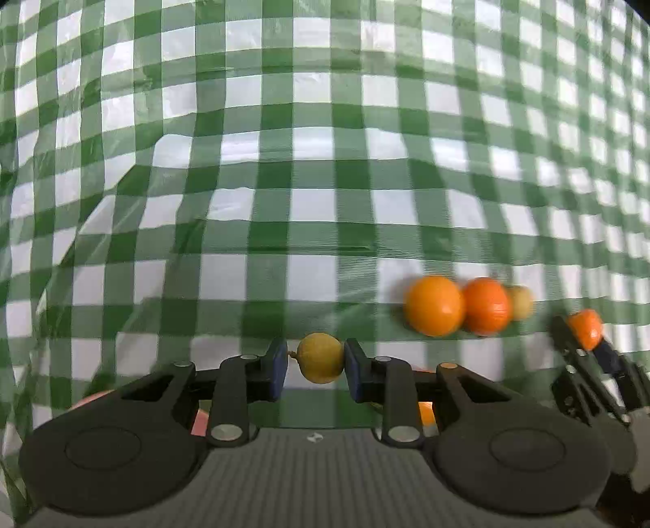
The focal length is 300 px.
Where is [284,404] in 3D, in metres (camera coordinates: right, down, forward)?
(-0.021, 0.083, 0.175)

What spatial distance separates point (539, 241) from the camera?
21.4 cm

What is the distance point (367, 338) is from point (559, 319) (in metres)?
0.16

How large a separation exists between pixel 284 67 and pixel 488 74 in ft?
0.67

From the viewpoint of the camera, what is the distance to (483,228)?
0.21m

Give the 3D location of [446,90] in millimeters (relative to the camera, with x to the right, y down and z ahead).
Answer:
(121, -170, 228)

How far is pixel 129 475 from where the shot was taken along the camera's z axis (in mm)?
38

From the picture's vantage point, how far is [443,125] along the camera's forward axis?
0.23 meters

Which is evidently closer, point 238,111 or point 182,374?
point 182,374

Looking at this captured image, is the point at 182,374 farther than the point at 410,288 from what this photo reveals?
No

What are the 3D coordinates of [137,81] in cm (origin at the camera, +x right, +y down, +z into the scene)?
(-16.4, -17.4, 19.9)

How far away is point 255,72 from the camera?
0.22 m

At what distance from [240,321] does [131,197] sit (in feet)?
0.45

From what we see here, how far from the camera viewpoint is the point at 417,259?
20.5 centimetres

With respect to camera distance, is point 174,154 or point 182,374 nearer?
point 182,374

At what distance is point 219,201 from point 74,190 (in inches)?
5.95

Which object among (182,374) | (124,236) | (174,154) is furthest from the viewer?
(174,154)

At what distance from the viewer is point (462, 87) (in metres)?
0.23

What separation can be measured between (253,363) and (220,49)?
26.2 cm

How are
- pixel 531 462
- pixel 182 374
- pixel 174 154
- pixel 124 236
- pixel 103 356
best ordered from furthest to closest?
pixel 174 154
pixel 124 236
pixel 103 356
pixel 182 374
pixel 531 462

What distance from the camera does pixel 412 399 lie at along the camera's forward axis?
0.241ft

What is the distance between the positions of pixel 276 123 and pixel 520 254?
23.3 cm

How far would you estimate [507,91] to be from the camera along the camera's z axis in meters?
0.23
